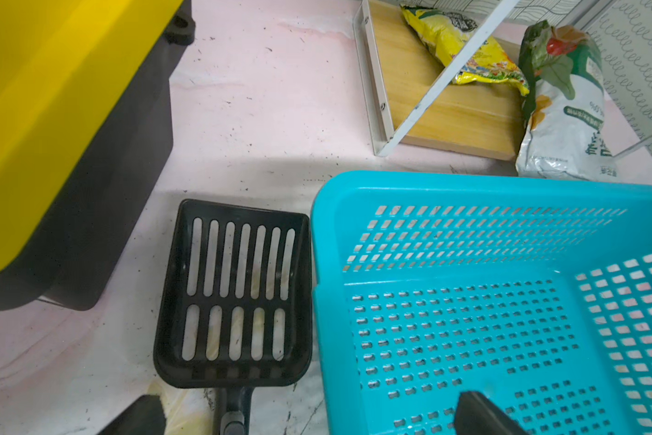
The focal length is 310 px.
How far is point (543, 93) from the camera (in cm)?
35.1
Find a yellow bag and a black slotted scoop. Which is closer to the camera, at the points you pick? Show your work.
Yellow bag: pixel (443, 29), depth ≈ 34.4 cm
Black slotted scoop: pixel (234, 329), depth ≈ 22.8 cm
Compare the depths: 22.8 < 34.4
Closer: black slotted scoop
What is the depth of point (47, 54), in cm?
9.5
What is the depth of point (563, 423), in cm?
26.0
